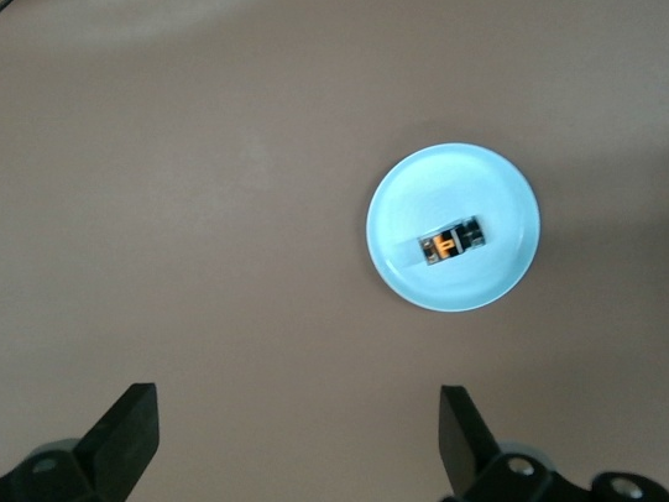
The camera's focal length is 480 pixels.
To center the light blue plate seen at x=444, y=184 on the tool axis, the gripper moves 138 millimetres to the right and 80 millimetres up.
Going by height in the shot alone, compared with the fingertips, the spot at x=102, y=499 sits lower.
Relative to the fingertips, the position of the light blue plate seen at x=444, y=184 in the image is higher.
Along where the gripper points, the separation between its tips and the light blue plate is 377 millimetres.
